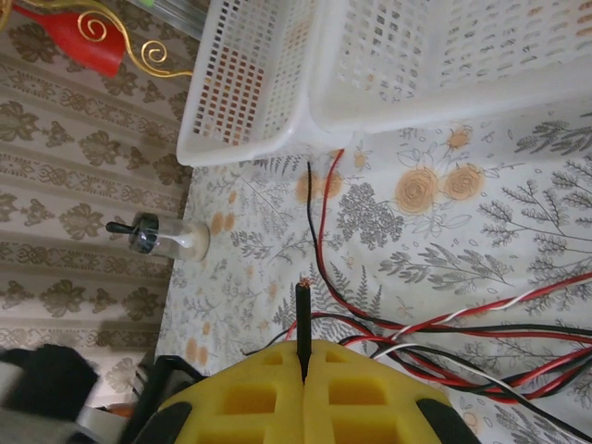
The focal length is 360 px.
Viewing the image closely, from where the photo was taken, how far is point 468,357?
252 millimetres

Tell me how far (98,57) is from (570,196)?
25.92 inches

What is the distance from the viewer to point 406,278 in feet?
0.990

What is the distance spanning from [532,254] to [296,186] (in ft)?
0.882

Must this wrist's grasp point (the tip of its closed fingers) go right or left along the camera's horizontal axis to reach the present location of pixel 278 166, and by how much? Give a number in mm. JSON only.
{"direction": "left", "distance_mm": 28}

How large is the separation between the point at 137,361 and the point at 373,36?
2.376 feet

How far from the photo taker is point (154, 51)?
0.562 metres

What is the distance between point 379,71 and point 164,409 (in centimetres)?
29.5

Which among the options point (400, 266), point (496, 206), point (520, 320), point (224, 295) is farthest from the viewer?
point (224, 295)

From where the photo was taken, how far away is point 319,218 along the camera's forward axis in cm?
39.8

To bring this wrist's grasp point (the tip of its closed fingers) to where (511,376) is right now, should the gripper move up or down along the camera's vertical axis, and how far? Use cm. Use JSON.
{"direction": "down", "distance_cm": 6.1}

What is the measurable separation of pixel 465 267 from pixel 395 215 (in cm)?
7.9

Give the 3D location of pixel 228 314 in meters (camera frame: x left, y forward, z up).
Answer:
(0.098, 0.502, -0.130)

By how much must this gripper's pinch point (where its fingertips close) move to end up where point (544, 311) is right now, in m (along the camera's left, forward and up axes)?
(-0.152, 0.130, -0.020)

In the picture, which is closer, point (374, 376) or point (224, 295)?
point (374, 376)

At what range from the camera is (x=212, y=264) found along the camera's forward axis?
56.9 centimetres

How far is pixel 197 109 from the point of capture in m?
0.489

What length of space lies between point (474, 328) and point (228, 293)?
345 mm

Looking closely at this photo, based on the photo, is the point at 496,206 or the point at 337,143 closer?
the point at 496,206

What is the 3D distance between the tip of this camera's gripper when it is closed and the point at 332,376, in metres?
0.023

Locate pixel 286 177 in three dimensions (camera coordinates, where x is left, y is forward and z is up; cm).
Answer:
(1.6, 46.4, 5.7)

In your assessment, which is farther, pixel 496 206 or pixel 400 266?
pixel 400 266

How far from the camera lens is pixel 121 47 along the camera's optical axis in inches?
22.48

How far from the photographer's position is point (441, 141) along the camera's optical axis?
303 millimetres

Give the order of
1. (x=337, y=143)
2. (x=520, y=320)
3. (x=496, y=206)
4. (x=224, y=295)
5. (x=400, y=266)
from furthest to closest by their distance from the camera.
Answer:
(x=224, y=295) → (x=337, y=143) → (x=400, y=266) → (x=496, y=206) → (x=520, y=320)

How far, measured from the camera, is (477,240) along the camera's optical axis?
264 millimetres

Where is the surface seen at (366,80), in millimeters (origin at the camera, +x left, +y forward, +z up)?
(-55, 289, 114)
